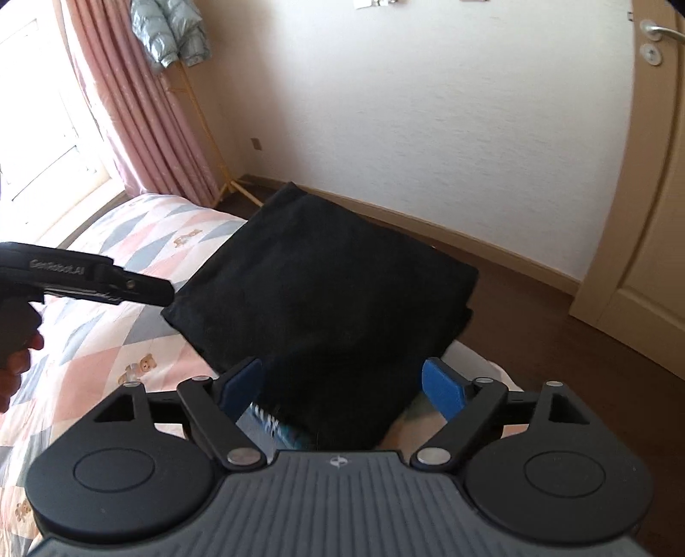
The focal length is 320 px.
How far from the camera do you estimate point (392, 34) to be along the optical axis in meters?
0.825

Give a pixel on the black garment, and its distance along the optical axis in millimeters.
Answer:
(321, 300), 254 millimeters

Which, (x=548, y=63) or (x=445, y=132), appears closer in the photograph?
(x=548, y=63)

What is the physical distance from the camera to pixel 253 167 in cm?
208.4

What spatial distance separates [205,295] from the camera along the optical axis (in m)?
0.300

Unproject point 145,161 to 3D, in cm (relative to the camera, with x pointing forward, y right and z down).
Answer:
(148.2, -114.1, -74.5)

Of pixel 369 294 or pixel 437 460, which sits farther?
pixel 369 294

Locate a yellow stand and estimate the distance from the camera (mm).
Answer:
(223, 171), 1851 mm

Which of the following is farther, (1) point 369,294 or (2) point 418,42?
(2) point 418,42

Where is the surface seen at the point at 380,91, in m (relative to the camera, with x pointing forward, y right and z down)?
(1.050, 0.149, -0.765)

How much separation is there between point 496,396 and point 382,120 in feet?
4.257

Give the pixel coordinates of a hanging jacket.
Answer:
[171,30]

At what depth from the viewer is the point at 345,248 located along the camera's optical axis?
283 millimetres

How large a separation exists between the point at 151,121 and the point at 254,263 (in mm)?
1756

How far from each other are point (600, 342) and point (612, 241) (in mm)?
390

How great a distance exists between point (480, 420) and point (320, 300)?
7.63 inches

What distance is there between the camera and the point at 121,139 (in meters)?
1.307

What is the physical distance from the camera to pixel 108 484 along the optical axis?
38 millimetres

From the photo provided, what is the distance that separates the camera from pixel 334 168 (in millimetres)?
1560

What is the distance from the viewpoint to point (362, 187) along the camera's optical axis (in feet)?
5.011
